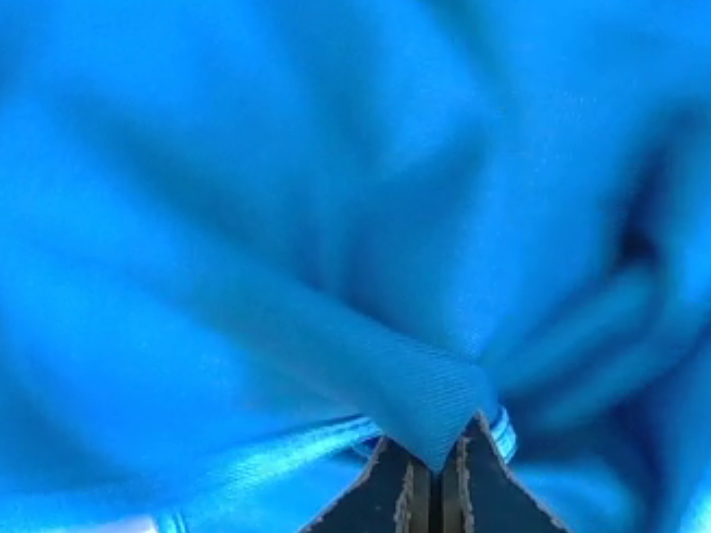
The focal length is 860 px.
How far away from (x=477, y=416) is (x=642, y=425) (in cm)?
10.4

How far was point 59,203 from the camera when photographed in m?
0.20

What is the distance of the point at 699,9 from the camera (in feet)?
0.71

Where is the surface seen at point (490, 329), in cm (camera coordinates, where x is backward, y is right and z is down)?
(-20.4, 3.3, 1.5)

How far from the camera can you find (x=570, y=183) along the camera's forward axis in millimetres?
212

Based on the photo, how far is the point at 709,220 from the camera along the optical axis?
0.21 meters

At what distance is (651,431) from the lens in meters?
0.22

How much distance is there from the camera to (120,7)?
0.21 meters

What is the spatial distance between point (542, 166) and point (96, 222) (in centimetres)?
10.6

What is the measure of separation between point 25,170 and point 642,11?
15.4 centimetres

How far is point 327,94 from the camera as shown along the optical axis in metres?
0.21

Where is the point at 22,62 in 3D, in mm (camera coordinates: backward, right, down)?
(-208, -76, -47)

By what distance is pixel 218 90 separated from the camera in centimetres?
21.1

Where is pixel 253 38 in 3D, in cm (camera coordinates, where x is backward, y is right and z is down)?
(-21.1, -2.4, -5.4)

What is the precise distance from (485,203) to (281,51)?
0.200ft

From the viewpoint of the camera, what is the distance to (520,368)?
207 millimetres

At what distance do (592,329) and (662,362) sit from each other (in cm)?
2.2

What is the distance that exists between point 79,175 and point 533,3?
0.379 ft
